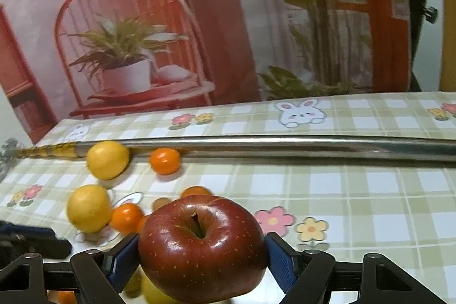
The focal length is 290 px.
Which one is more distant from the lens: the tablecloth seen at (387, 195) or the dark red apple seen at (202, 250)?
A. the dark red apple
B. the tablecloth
B
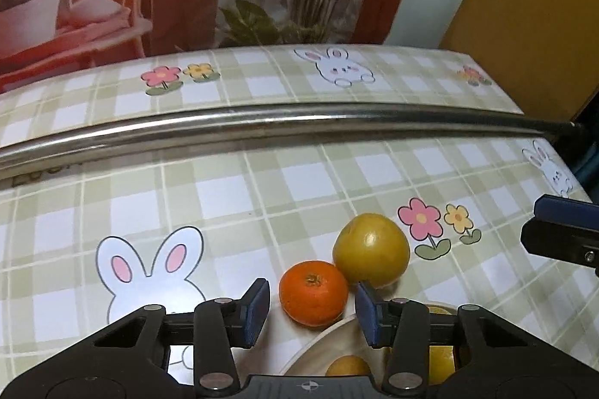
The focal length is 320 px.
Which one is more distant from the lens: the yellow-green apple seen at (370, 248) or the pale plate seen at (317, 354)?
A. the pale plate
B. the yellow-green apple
B
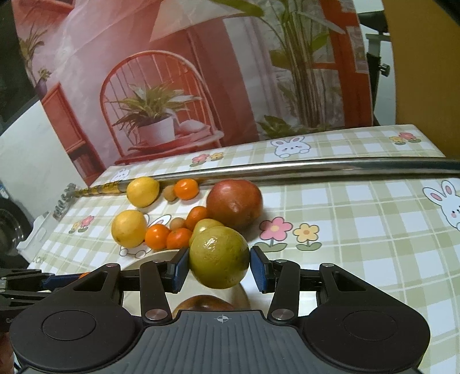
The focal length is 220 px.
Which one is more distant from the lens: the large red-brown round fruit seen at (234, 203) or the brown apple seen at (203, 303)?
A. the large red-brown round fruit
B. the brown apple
A
